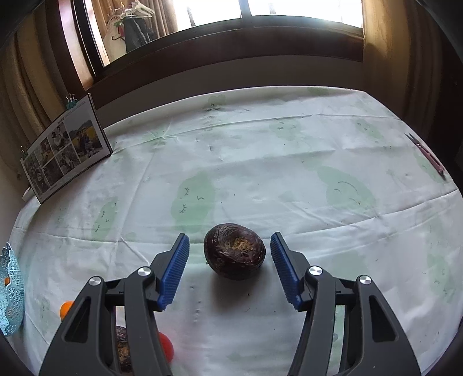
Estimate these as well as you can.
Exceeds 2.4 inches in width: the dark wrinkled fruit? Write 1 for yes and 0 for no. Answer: 0
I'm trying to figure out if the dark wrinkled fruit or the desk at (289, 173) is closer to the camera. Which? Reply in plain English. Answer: The dark wrinkled fruit.
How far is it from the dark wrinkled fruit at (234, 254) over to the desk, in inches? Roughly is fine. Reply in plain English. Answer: It's about 4 inches.
